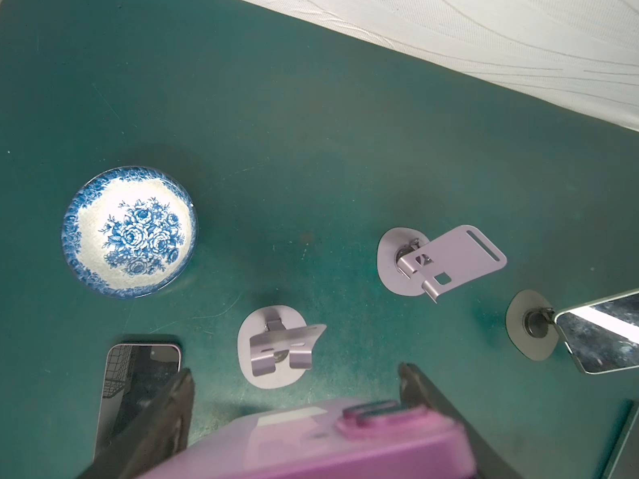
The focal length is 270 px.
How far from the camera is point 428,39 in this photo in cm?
41.1

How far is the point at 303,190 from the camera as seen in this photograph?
0.35 metres

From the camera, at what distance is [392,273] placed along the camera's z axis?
0.36 meters

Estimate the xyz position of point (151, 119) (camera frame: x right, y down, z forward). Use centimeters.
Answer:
(-20.6, -13.8, 30.9)

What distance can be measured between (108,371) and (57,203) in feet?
0.58

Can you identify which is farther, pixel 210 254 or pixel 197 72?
pixel 197 72

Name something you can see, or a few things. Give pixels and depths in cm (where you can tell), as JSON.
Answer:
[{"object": "blue-and-white bowl", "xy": [130, 232], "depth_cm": 27.6}, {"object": "purple phone", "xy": [306, 443]}]

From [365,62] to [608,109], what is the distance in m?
0.43

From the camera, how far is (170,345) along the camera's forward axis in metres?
0.27

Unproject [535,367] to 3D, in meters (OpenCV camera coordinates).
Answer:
(0.283, 0.158, 0.397)

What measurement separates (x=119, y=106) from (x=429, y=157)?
41.3 cm

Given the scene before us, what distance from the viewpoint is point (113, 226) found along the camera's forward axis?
26.6 cm

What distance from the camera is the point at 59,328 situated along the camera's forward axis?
254mm

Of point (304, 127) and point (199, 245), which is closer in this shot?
point (199, 245)

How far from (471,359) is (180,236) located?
15.16 inches

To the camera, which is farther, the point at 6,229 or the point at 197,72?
the point at 197,72

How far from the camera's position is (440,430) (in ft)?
0.23

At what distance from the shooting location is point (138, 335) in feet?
0.90
